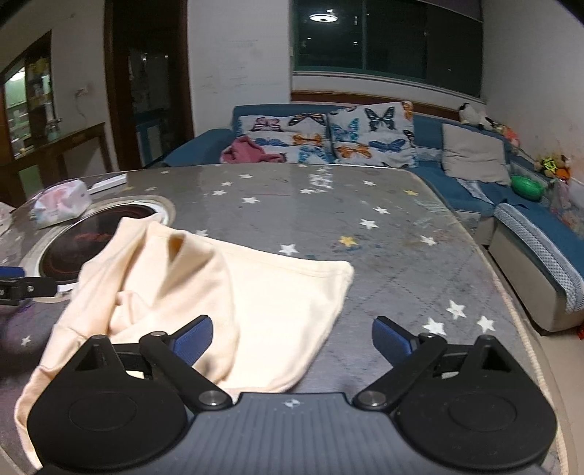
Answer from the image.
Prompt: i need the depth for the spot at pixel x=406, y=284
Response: 0.27 m

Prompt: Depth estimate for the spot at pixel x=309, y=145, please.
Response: 1.67 m

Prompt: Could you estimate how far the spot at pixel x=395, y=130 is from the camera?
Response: 1.61 m

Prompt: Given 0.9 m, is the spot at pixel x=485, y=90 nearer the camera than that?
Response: no

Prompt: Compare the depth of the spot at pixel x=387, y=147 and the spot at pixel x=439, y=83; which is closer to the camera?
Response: the spot at pixel x=387, y=147

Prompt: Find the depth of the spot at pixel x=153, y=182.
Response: 0.55 m

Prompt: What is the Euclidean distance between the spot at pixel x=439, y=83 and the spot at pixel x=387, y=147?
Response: 1.41 m

